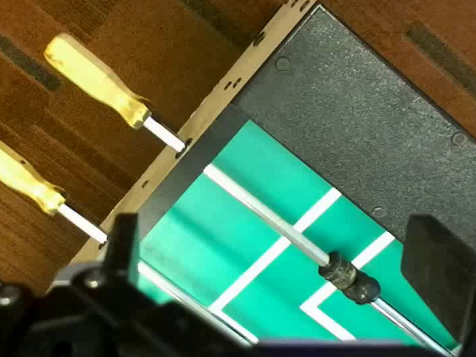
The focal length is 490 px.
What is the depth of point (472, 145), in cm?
46.6
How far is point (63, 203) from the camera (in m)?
0.58
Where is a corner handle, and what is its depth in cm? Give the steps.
Location: (92, 79)
Edge pixels: (50, 41), (145, 121)
Apparent size = sqrt((145 - 50)^2 + (121 - 41)^2) = 124 px
True size ≈ 12.3 cm
Depth = focal length * true size / apparent size = 490 * 12.3 / 124 = 48.6 cm
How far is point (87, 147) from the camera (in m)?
1.41
